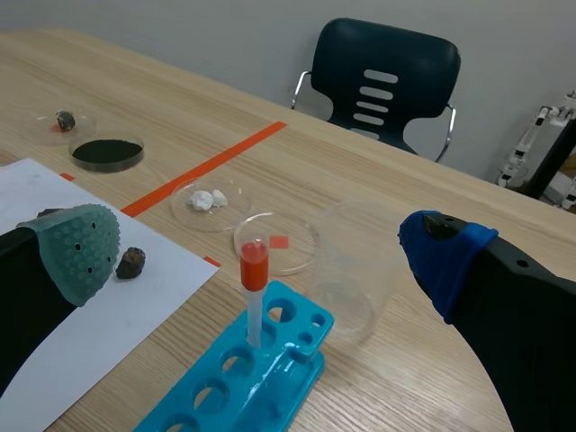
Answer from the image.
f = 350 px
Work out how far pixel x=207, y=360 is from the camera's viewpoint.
approx. 19.2 cm
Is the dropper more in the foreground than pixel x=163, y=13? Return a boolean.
true
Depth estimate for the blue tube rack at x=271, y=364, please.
approx. 19.5 cm
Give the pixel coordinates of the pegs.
I can't find the pegs in this picture.
